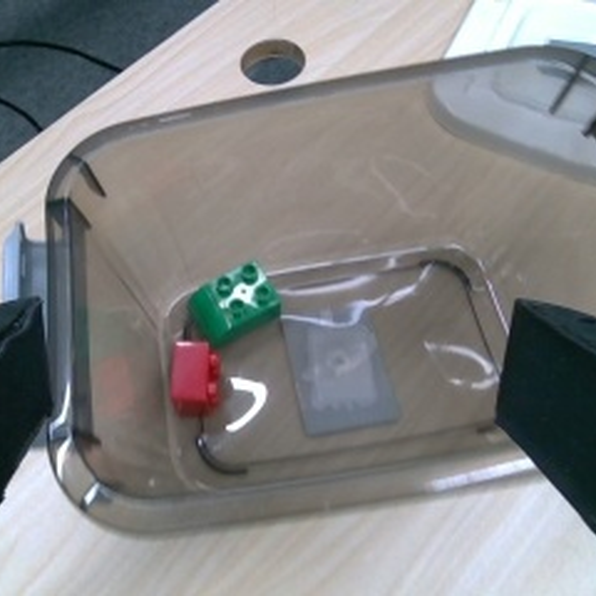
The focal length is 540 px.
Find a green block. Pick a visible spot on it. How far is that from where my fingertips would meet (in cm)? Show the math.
Where the fingertips would meet: pixel (271, 333), depth ≈ 11.4 cm
Green block: pixel (234, 304), depth ≈ 30.3 cm
Ahead = object depth - fingertip depth = 30.3 - 11.4 = 18.9 cm
Right of the fingertips ≈ -0.4 cm
Down from the fingertips ≈ -0.4 cm
Straight-line distance = √(ahead² + right² + down²) = √(18.9² + (-0.4)² + (-0.4)²) = 18.9 cm
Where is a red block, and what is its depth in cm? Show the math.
Position in the image: (194, 361)
Opposite edges: (196, 343), (196, 415)
Span in the image = 415 - 343 = 72 px
Physical span ≈ 3.9 cm
Depth = focal length × physical span / span in the image = 540 × 3.9 / 72 = 29.2 cm
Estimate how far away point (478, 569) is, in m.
0.258
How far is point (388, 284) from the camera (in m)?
0.323
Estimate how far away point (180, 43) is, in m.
0.436
